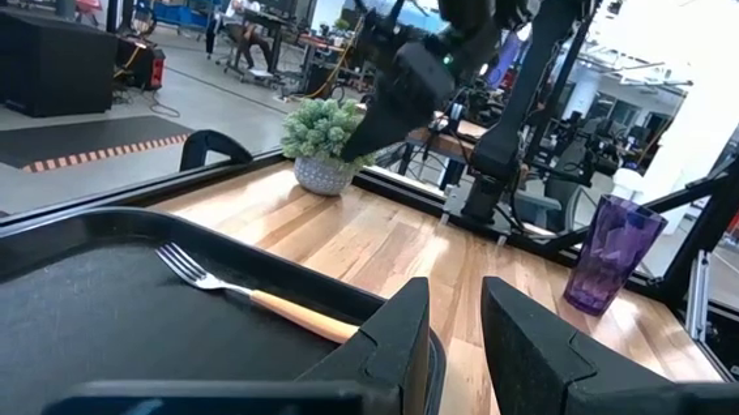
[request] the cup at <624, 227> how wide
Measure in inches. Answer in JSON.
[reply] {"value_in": 2.9}
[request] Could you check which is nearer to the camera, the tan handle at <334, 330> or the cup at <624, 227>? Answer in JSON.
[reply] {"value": "tan handle"}
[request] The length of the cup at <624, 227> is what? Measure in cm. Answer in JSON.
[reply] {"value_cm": 16.5}
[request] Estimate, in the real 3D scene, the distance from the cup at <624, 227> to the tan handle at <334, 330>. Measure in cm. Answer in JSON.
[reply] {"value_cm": 39.0}
